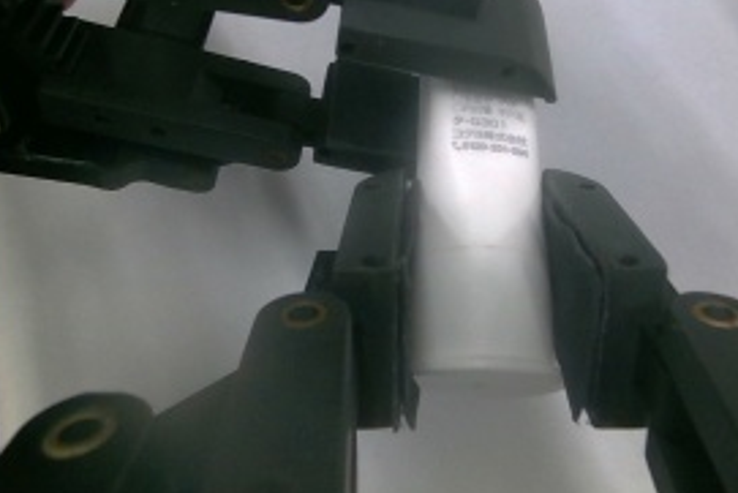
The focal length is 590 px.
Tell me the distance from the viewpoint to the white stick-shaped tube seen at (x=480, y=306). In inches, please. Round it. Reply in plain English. Roughly 3in from the viewpoint.
